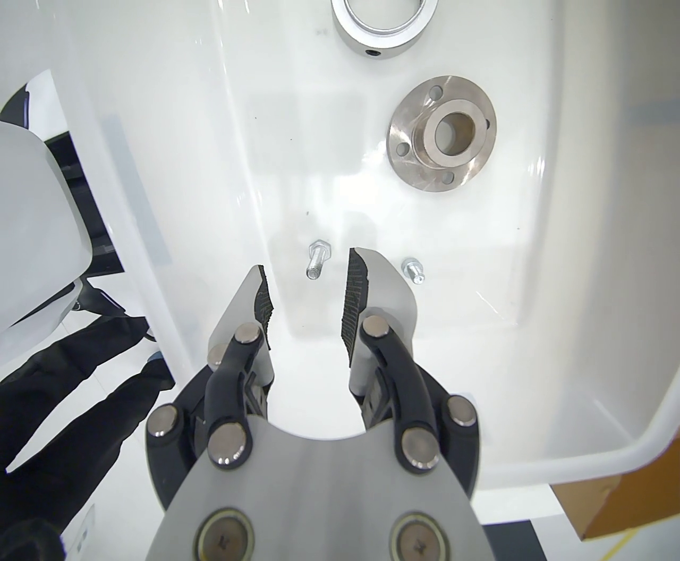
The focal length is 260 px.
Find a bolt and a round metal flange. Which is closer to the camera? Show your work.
Bolt: pixel (320, 250), depth ≈ 16.7 cm
Round metal flange: pixel (454, 104), depth ≈ 11.1 cm
Compare the depths: 11.1 < 16.7
Closer to the camera: round metal flange
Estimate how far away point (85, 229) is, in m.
0.25
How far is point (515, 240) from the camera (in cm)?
15.3
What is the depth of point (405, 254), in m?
0.17
